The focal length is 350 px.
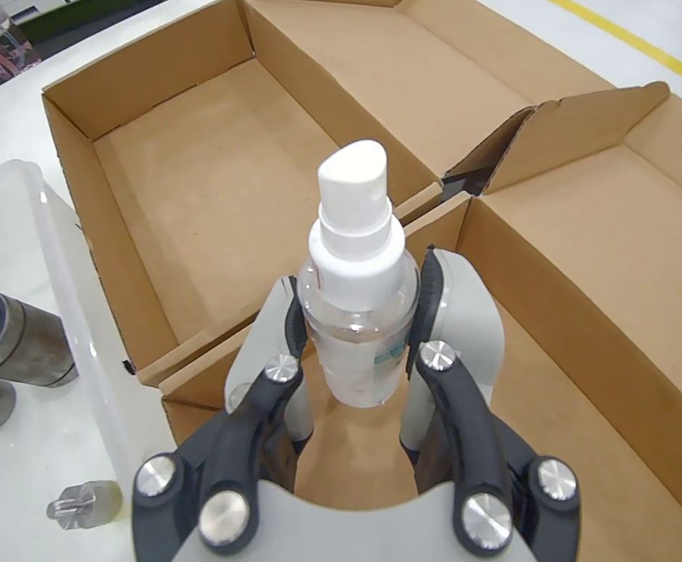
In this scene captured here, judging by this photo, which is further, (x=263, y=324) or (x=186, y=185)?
(x=186, y=185)

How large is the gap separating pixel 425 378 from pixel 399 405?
0.15 m

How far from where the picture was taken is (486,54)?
1.190ft

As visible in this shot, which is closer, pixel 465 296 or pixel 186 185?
pixel 465 296

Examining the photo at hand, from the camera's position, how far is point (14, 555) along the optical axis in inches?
8.93

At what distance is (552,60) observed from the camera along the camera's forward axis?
13.04 inches

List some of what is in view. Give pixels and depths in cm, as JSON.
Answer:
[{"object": "tiny stud", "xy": [83, 501], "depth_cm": 19.1}, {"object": "dark sleeve", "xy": [6, 341], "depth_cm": 21.9}, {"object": "small spray bottle", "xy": [354, 274], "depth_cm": 8.9}]

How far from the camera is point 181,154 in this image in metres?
0.35

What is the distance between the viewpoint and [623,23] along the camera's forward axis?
1232 mm

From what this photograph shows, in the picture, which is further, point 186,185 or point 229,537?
point 186,185

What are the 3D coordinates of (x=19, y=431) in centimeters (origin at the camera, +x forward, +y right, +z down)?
(26.4, -24.0, 11.2)

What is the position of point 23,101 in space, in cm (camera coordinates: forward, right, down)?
(43.9, -40.1, -22.5)

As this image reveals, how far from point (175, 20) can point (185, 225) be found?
20.7 cm

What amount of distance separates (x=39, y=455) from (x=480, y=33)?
565 mm

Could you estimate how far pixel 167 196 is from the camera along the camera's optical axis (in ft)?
1.09

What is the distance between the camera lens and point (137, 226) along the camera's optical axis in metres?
0.32

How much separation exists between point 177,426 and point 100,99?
1.128ft

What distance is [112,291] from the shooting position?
22.9cm
